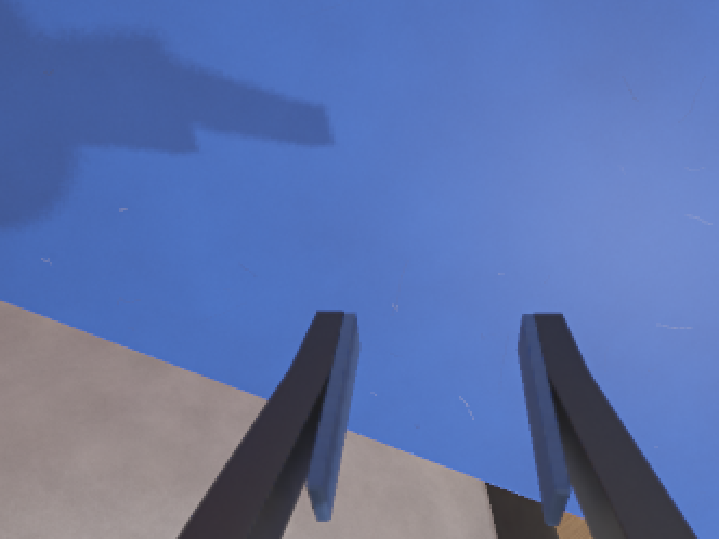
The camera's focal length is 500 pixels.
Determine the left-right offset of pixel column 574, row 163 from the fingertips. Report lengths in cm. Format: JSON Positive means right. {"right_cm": 4.7}
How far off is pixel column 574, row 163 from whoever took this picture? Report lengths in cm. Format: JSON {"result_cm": 17.2}
